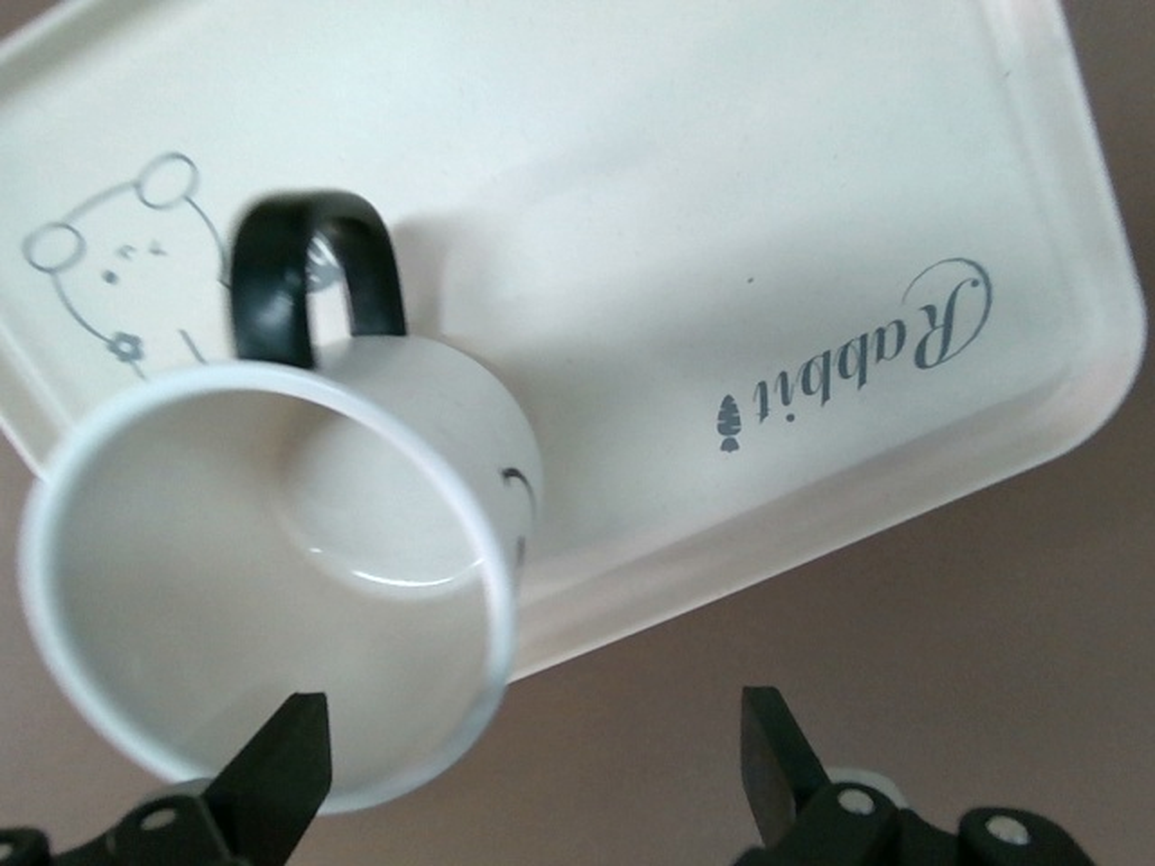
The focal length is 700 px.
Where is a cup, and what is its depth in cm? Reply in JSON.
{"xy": [271, 524], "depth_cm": 19.8}
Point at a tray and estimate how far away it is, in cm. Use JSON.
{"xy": [784, 260], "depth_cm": 19.4}
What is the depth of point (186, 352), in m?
0.208
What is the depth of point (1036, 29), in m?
0.176
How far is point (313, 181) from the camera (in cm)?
19.4
